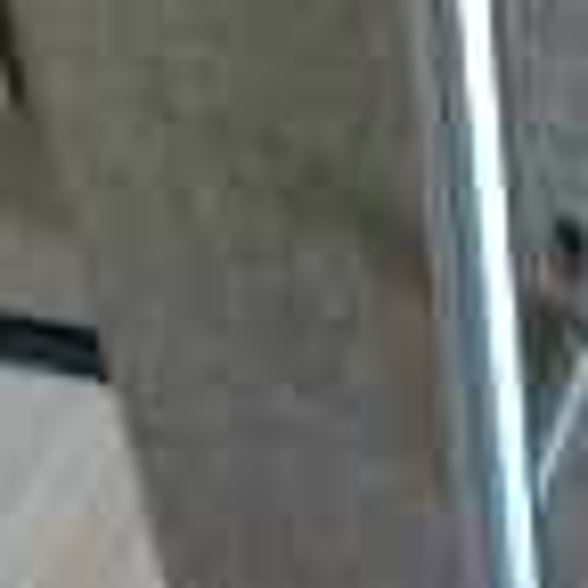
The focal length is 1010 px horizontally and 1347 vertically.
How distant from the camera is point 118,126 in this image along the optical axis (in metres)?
0.195

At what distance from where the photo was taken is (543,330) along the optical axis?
159 mm

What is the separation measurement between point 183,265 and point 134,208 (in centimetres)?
1.3

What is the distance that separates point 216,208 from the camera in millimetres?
191

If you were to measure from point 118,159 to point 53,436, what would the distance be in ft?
1.209

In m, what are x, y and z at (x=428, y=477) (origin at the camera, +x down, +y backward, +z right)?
(0.026, -0.192, 0.026)

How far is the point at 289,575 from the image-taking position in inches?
8.90

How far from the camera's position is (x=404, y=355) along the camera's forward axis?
182mm

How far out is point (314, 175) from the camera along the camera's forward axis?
0.176 metres

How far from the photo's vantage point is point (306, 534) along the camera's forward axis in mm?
217

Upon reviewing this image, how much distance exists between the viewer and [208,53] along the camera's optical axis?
0.578 ft

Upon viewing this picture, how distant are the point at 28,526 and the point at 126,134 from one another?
1.226ft

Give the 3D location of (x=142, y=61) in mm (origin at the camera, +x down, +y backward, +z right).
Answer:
(-32, -185, -27)

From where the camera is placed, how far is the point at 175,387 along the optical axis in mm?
219

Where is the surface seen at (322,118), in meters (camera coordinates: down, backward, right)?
(-0.022, -0.170, 0.005)

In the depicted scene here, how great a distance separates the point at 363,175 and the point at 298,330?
3.3 cm

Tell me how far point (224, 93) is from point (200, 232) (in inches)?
1.02
